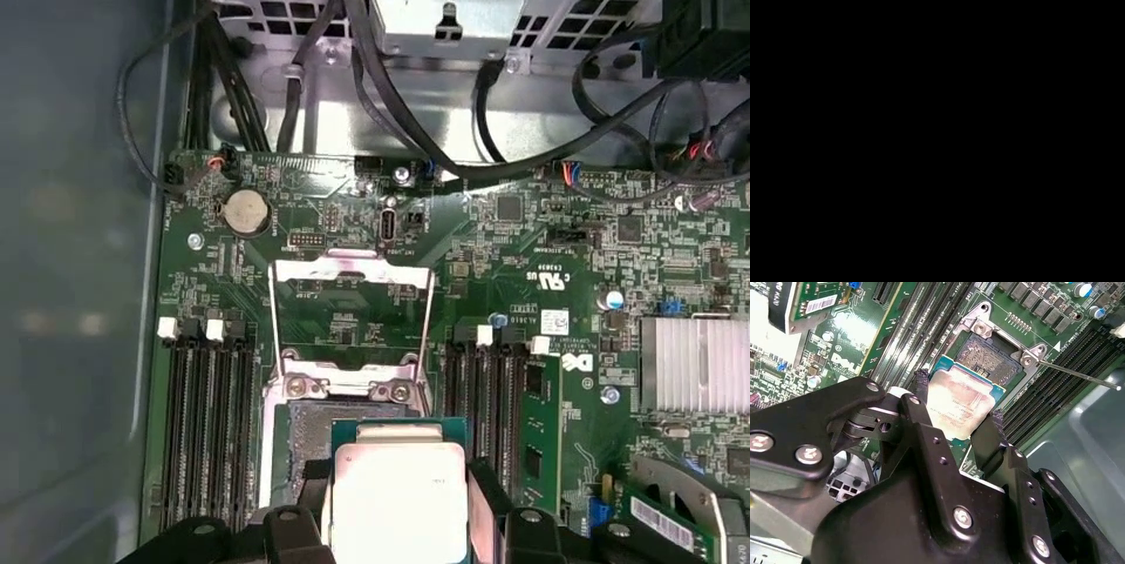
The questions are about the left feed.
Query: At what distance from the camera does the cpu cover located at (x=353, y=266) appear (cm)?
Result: roughly 21.4 cm
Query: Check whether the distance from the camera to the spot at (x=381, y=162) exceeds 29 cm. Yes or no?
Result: no
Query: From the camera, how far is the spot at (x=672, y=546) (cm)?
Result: roughly 9.7 cm
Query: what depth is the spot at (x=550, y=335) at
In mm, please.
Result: roughly 217 mm
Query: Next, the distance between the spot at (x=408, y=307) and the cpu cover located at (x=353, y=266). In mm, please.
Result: roughly 32 mm
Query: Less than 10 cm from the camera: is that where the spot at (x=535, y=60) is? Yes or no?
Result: no
